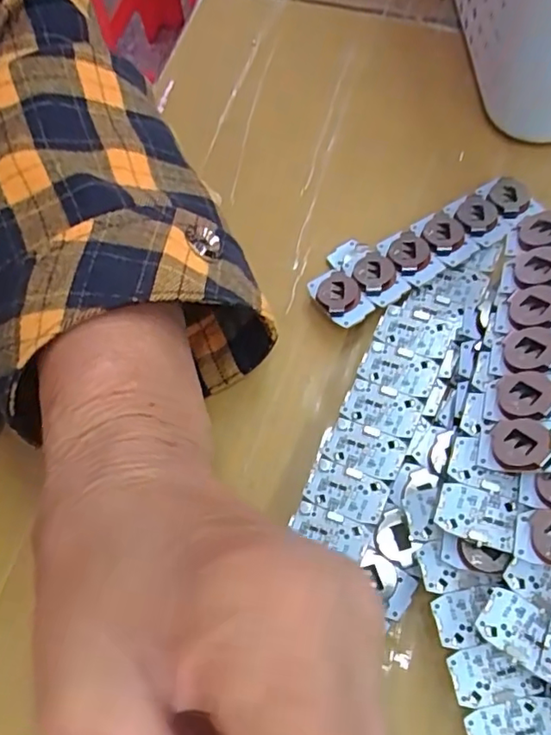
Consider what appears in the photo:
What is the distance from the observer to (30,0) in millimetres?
249

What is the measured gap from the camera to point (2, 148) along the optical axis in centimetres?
21.4

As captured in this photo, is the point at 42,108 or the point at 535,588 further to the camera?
the point at 42,108

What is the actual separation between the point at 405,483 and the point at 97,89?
0.19 m

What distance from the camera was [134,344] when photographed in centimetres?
17.6

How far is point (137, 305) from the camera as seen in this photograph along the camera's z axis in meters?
0.18

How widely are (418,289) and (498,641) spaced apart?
0.14m

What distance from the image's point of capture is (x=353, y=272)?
0.824 feet

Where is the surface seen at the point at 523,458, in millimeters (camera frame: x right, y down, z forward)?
(80, 31, 181)

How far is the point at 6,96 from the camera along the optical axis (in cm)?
22.7

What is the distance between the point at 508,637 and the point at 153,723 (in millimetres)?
116

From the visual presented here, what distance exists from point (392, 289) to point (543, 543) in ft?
0.39

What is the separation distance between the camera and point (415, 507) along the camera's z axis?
198mm

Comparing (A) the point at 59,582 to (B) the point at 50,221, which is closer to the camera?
(A) the point at 59,582

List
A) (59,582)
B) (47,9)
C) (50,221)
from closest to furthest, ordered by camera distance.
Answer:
(59,582), (50,221), (47,9)

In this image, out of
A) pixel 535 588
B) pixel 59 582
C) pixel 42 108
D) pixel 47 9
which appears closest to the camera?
pixel 59 582

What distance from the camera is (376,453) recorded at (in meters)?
0.21

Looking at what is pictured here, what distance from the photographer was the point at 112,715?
108mm

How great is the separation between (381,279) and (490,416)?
7.7 centimetres

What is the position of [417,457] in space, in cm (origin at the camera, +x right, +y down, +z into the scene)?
(5.5, 3.6, 21.7)

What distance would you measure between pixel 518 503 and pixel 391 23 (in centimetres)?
27.6

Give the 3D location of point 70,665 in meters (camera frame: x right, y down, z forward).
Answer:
(-0.043, 0.063, 0.112)
